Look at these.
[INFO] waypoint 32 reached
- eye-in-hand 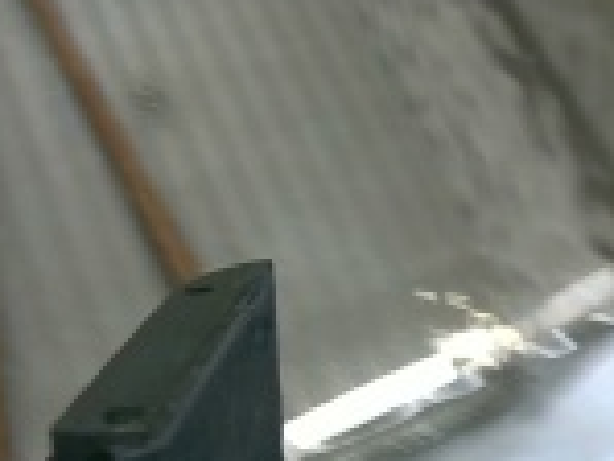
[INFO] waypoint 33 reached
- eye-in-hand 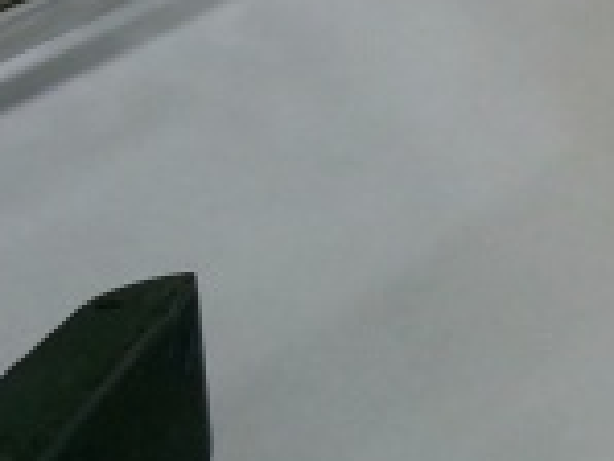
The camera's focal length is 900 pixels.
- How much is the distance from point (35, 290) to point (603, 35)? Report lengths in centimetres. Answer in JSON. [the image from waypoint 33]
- {"estimate_cm": 15.5}
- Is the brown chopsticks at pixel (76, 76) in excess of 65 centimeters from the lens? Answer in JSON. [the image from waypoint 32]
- {"estimate": false}
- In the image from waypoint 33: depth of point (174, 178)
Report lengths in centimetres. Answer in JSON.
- {"estimate_cm": 21.2}
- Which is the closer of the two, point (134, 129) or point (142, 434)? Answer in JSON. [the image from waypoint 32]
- {"estimate": "point (142, 434)"}
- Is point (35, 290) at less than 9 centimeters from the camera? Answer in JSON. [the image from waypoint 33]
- {"estimate": false}
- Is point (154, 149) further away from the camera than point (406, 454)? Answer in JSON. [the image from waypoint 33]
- {"estimate": true}
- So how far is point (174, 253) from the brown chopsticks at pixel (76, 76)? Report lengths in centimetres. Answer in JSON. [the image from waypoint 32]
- {"estimate_cm": 6.5}
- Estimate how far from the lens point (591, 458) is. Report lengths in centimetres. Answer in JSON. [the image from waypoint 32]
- {"estimate_cm": 23.9}
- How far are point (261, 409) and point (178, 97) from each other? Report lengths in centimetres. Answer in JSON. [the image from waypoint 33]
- {"estimate_cm": 7.9}
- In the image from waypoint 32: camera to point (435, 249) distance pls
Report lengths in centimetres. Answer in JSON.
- {"estimate_cm": 26.3}
